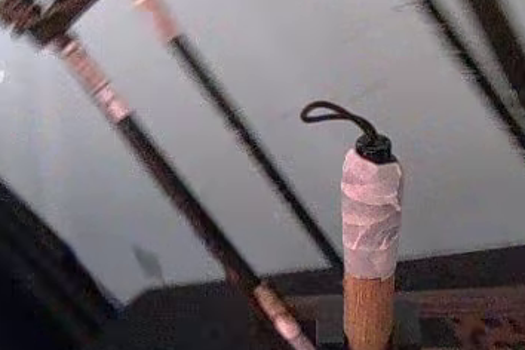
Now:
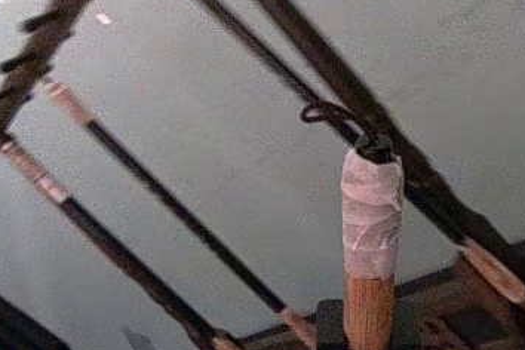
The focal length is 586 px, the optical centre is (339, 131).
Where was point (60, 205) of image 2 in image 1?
[117, 121]
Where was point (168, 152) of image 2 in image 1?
[219, 77]
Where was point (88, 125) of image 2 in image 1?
[172, 41]
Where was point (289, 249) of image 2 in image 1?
[328, 200]
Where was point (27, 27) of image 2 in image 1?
out of view
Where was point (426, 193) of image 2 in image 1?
out of view
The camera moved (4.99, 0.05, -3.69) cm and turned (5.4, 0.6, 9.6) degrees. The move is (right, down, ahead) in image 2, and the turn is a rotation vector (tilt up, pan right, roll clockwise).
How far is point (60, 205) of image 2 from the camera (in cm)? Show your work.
Match in image 1: (117, 121)
Lens distortion: small
With the camera's turn undone = (117, 121) rotated by (-5.4, -0.6, -9.6) degrees = (115, 214)
Disparity in x = 115 - 60 = 55 px
Pixels from centre = 115 - 339 = -224 px
Depth = (focal length × move right - pixels from centre × move ahead) / disparity = (586 × 4.99 - (-224) × (-3.69)) / 55 = (2924.14 - 826.56) / 55 = 2097.58 / 55 = 38.1 cm
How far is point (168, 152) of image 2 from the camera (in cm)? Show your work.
Match in image 1: (219, 77)
Lens distortion: small
With the camera's turn undone = (219, 77) rotated by (-5.4, -0.6, -9.6) degrees = (210, 153)
Disparity in x = 210 - 168 = 42 px
Pixels from centre = 210 - 339 = -129 px
Depth = (focal length × move right - pixels from centre × move ahead) / disparity = (586 × 4.99 - (-129) × (-3.69)) / 42 = (2924.14 - 476.01) / 42 = 2448.13 / 42 = 58.3 cm
